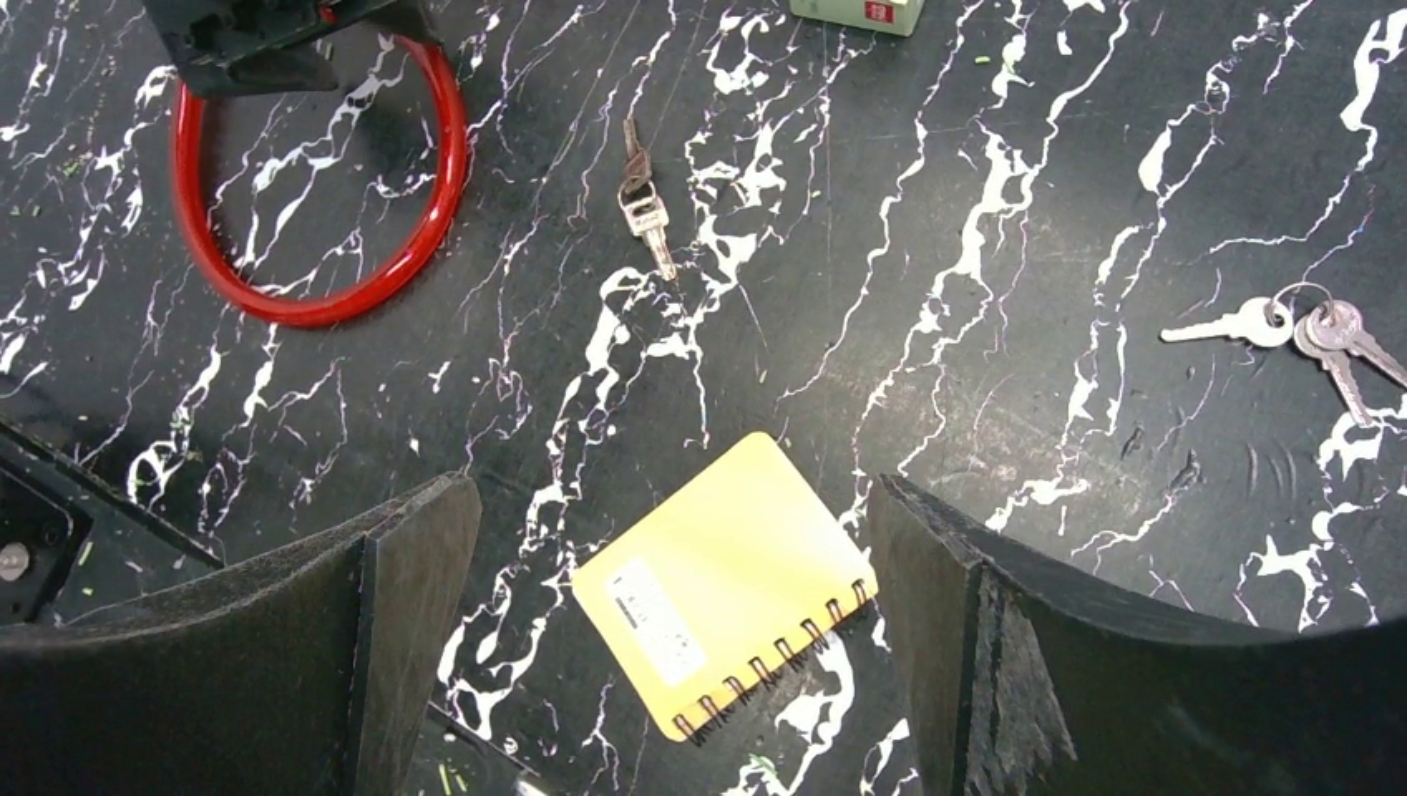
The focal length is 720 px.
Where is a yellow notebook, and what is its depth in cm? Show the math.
Pixel: (735, 576)
Edges: (620, 664), (823, 506)
Span in pixels = √((823 - 620)² + (664 - 506)²) = 257 px
True span ≈ 10.4 cm
Depth = focal length × true span / span in pixels = 720 × 10.4 / 257 = 29.1 cm
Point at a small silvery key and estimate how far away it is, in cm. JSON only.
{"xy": [647, 216], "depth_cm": 32.6}
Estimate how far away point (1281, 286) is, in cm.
27.0
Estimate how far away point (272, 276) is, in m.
0.37
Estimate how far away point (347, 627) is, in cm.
9.4
